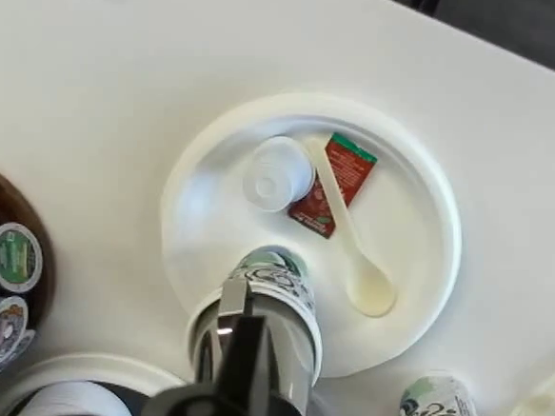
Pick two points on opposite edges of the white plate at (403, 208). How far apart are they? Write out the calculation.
Physical span ≈ 22.4 cm
Edges: (178, 160), (449, 292)
Span in pixels = sqrt((449 - 178)^2 + (292 - 160)^2) = 301 px
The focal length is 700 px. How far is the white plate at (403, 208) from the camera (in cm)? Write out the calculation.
Depth = focal length * physical span / span in pixels = 700 * 22.4 / 301 = 52.1 cm
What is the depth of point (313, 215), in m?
0.53
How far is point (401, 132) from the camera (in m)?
0.49
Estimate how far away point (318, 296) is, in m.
0.56
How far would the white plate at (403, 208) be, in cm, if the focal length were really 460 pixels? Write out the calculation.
Depth = focal length * physical span / span in pixels = 460 * 22.4 / 301 = 34.2 cm
